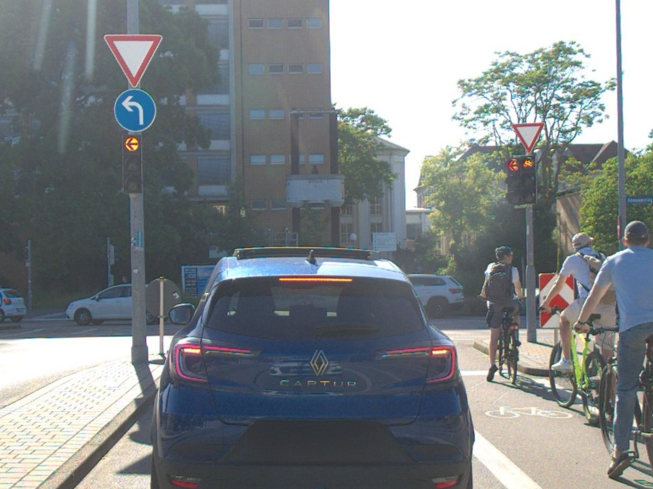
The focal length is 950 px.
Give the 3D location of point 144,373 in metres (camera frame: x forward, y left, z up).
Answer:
(12.32, 2.37, -1.60)

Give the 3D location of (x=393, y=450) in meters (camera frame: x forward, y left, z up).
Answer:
(4.85, -0.34, -1.00)

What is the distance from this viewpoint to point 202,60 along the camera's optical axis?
56.0 meters

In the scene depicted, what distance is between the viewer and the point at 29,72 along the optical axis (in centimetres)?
4966

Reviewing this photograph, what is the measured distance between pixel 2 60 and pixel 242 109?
105 ft

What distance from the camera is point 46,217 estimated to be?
49.7 metres

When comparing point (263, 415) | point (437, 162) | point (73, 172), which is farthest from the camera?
point (437, 162)

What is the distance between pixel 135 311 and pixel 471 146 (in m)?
42.1

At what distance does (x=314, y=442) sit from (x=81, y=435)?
145 inches

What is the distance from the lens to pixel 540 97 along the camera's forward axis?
66.6 metres

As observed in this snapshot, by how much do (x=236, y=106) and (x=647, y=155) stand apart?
41956 mm

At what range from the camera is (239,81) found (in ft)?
261

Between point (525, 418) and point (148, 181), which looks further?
point (148, 181)

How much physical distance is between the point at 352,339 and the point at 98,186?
4941 cm

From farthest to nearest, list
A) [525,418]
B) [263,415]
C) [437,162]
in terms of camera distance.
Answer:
[437,162]
[525,418]
[263,415]

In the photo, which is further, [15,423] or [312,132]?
[312,132]

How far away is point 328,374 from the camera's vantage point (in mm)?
4747

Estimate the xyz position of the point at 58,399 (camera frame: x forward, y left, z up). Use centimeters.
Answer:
(994, 283, -155)

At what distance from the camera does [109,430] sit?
26.4 feet

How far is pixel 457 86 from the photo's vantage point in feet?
225

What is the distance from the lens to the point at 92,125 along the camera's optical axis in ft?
165

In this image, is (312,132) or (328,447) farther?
(312,132)

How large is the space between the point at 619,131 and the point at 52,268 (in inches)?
1347
